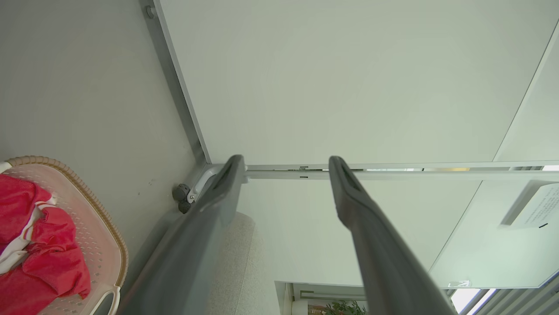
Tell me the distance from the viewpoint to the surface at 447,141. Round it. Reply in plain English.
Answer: The distance from the camera to the surface at 447,141 comes out to 77 centimeters.
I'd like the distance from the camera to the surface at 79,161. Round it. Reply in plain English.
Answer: In camera coordinates, the surface at 79,161 has a depth of 46 centimeters.
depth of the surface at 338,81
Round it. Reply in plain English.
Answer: Seen from the camera, the surface at 338,81 lies at a depth of 69 centimeters.
